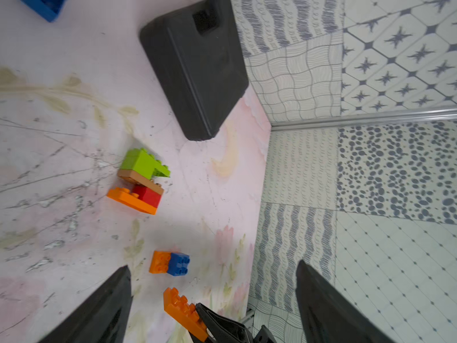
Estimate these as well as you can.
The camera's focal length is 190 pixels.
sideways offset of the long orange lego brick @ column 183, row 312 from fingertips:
left 3.7 cm
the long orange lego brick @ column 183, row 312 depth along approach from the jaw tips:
6.8 cm
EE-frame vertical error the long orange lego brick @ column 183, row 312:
down 15.4 cm
